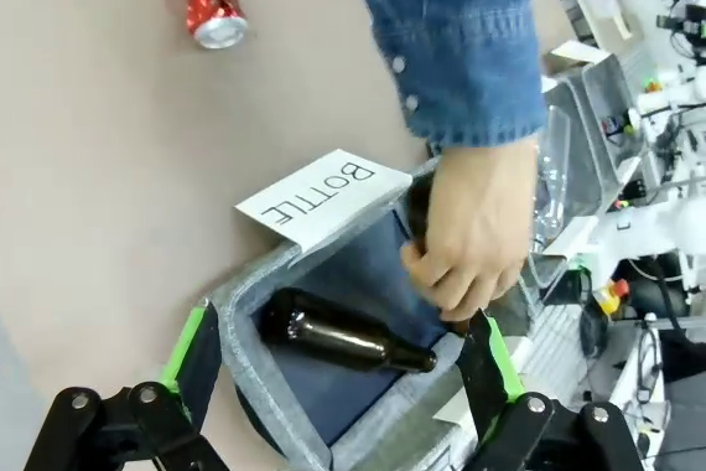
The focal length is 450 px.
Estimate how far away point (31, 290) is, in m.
0.27
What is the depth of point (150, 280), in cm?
31.2
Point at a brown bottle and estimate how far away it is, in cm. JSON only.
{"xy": [302, 321], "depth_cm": 33.6}
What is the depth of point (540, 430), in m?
0.08
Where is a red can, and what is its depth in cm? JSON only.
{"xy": [214, 17], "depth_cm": 31.3}
